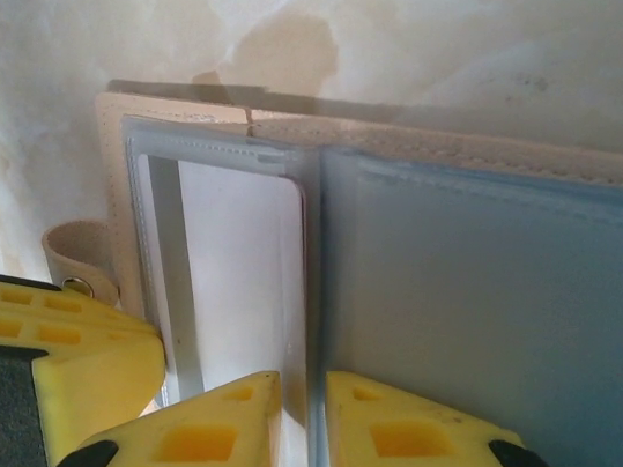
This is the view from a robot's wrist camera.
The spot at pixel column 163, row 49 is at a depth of 10.6 cm.
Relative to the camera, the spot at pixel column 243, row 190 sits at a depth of 9.6 cm.
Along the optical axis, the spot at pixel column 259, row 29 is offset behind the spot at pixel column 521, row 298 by 2.0 cm.
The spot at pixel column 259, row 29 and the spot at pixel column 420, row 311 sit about 6.2 cm from each other.
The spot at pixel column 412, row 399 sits 7.7 cm from the camera.
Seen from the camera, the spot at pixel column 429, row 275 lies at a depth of 7.6 cm.
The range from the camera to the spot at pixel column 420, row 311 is 7.9 cm.
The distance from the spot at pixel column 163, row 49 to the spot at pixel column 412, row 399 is 9.4 cm.
